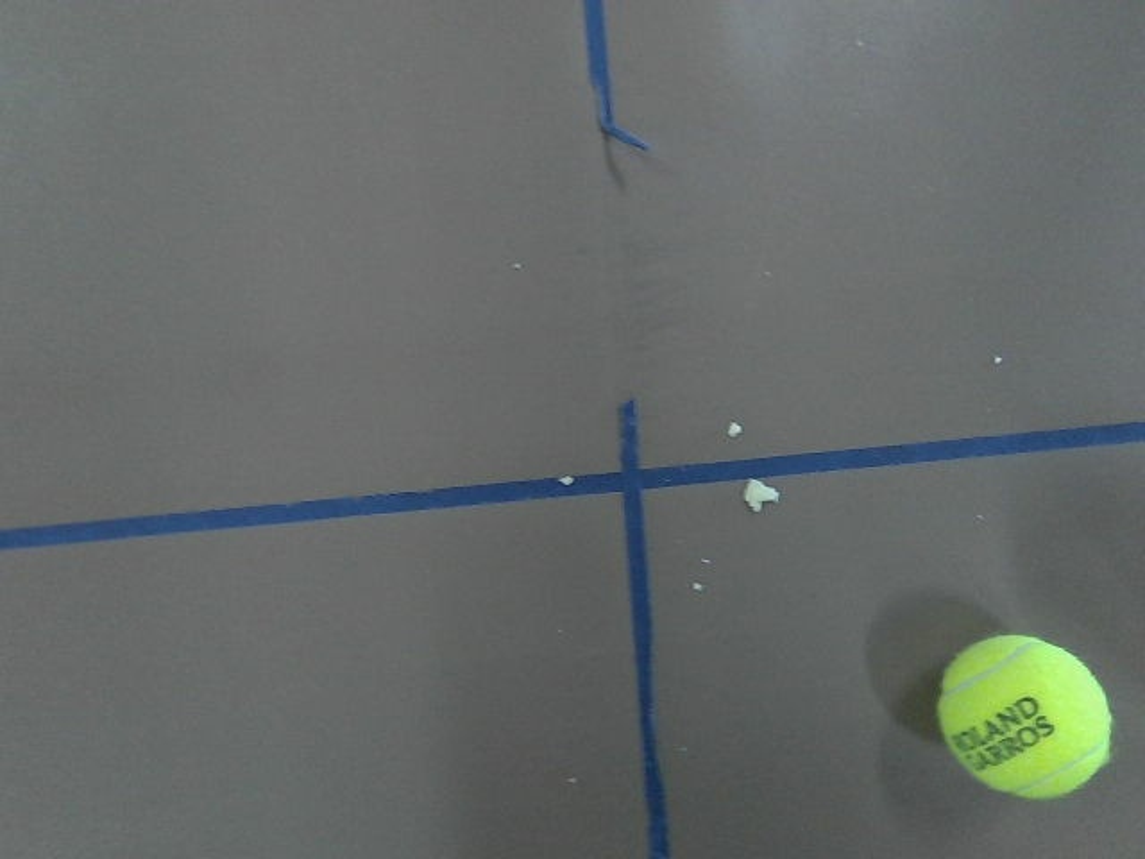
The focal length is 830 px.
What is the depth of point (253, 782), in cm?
39.3
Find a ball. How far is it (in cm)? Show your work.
Location: (1024, 711)
Edges: (969, 771), (1079, 661)
Span in pixels = √((1079 - 969)² + (771 - 661)²) = 156 px
Actual span ≈ 6.7 cm
Depth = focal length × actual span / span in pixels = 830 × 6.7 / 156 = 35.6 cm
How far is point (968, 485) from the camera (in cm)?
40.8
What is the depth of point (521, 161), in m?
0.41
